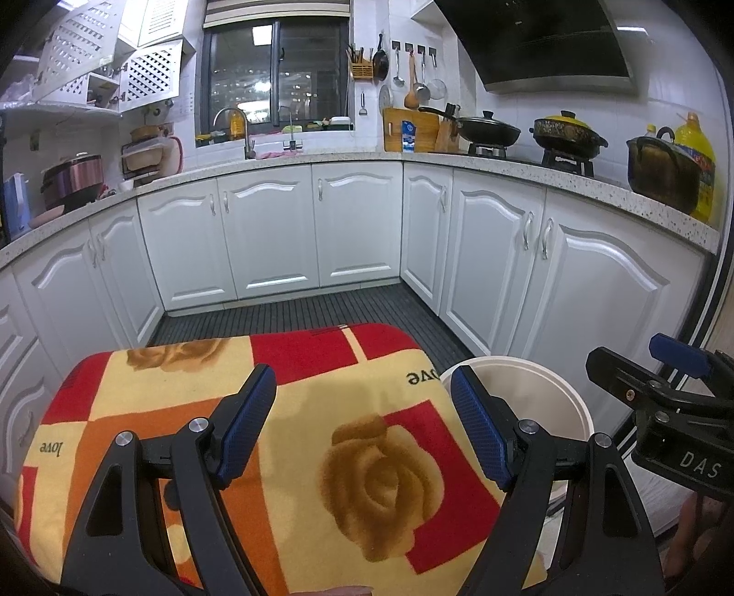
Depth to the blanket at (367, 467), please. Roughly 21.5 centimeters.
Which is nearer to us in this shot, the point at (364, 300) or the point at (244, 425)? The point at (244, 425), it seems.
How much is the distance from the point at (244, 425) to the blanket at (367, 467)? I'd say 17.8 centimeters.
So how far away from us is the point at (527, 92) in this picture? Somewhere near 95.5 centimeters.
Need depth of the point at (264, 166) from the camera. About 113.9 centimeters.
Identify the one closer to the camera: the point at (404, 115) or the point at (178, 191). The point at (178, 191), I think.
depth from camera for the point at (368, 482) 20.2 centimeters or so.
